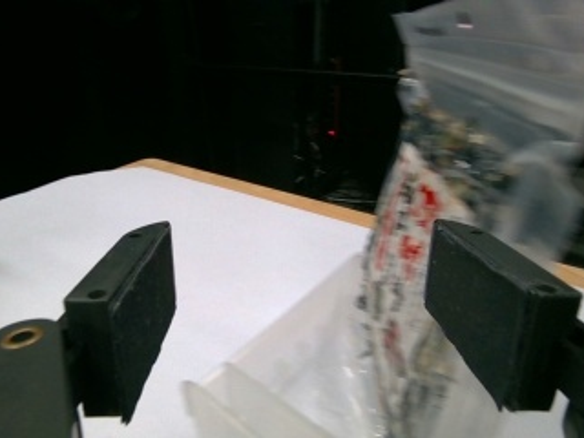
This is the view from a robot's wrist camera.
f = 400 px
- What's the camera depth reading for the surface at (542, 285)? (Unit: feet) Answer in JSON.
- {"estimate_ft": 0.2}
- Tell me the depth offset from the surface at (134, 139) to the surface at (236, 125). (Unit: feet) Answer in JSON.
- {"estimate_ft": 1.1}
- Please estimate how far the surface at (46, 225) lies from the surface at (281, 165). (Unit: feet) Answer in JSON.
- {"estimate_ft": 4.4}
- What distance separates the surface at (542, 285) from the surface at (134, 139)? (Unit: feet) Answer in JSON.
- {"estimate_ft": 4.9}
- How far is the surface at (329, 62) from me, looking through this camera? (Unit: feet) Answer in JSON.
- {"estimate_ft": 6.6}
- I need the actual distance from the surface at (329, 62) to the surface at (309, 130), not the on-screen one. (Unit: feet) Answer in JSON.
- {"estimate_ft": 1.2}
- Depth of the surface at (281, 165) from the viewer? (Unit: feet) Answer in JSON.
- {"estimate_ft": 5.9}
